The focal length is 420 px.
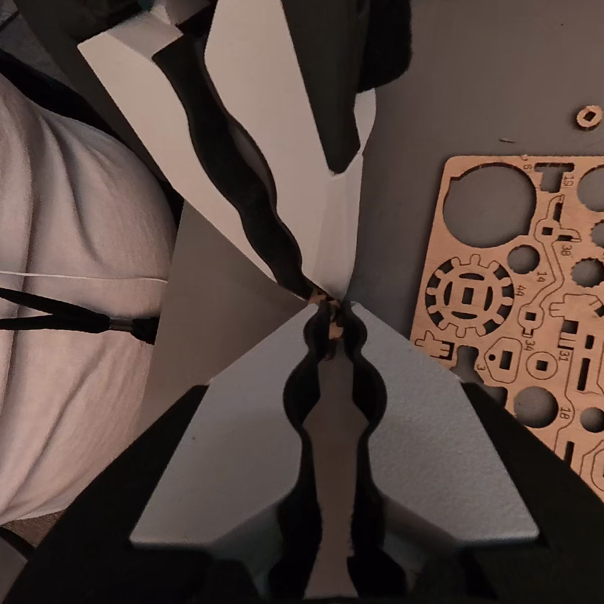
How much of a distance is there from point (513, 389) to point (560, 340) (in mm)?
22

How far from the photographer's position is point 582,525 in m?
0.06

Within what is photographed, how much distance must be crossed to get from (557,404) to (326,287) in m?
0.09

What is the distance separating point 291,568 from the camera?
15.7 cm

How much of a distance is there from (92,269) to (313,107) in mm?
244

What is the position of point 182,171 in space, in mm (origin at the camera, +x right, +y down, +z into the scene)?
(-35, -39, 137)

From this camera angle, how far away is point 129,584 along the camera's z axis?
5.8 centimetres

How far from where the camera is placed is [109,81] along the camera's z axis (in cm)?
12.5

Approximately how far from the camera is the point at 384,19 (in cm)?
10.6

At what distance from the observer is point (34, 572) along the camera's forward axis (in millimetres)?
61

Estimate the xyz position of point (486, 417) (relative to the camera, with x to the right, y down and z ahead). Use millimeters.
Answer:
(39, 24, 81)

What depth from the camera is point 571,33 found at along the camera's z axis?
0.15 m

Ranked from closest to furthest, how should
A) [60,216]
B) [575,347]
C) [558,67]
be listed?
[575,347] → [558,67] → [60,216]

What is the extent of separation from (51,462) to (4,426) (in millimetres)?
43

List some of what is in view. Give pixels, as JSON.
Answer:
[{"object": "small wooden ring", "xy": [590, 117]}]

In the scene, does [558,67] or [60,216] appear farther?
[60,216]

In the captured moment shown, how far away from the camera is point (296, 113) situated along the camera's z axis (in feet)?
0.34
